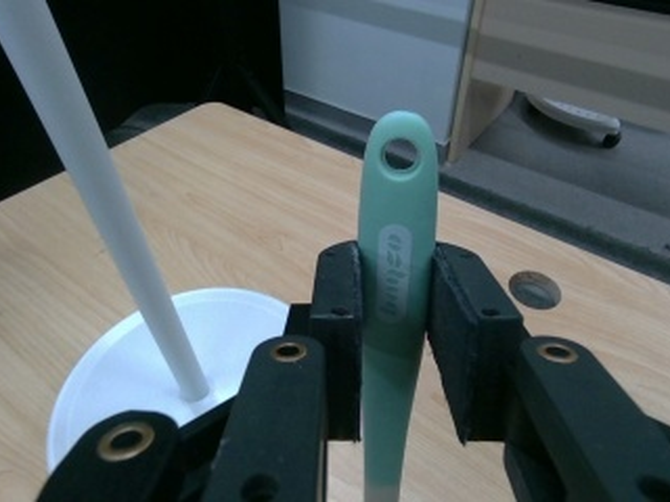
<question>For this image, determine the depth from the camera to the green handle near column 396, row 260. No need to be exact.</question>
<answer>It's 10cm away.</answer>
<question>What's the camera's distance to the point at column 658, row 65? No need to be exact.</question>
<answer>About 110cm.</answer>
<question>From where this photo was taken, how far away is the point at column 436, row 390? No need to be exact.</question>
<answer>Roughly 36cm from the viewpoint.</answer>
